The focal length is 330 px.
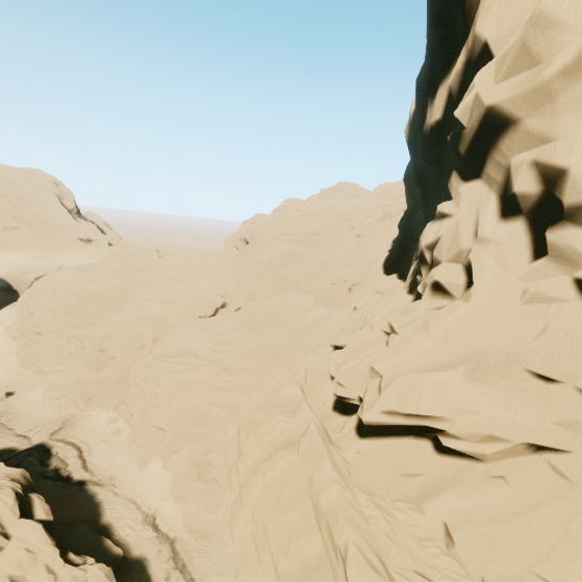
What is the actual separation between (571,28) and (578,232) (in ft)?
11.7

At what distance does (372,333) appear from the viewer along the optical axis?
10786 mm

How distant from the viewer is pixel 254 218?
191 ft

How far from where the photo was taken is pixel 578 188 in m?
6.13

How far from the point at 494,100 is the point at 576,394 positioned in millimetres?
6231

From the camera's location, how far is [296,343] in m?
30.2

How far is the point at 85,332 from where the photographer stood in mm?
40713

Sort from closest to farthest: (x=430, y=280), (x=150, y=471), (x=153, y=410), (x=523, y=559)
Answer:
1. (x=523, y=559)
2. (x=430, y=280)
3. (x=150, y=471)
4. (x=153, y=410)

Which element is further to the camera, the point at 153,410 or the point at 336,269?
the point at 336,269

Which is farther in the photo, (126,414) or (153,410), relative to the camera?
(126,414)

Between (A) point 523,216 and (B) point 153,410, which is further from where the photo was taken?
(B) point 153,410

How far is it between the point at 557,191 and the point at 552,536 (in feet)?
22.6

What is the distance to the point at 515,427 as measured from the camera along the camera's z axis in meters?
6.99

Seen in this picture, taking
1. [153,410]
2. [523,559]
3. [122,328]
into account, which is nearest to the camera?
[523,559]

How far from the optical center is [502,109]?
661 centimetres

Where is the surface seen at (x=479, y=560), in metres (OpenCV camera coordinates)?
(4.04, 5.78, 6.98)

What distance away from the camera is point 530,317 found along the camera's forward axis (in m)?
7.66

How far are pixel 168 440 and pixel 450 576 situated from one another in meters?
26.7

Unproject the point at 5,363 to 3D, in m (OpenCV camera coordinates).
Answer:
(-36.35, 9.35, 42.63)

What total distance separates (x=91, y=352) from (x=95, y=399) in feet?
17.9

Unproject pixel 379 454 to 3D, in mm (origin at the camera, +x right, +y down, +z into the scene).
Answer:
(2357, 4348, 8732)

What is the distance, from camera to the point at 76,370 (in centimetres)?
3784

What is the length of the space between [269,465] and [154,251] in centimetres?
4257
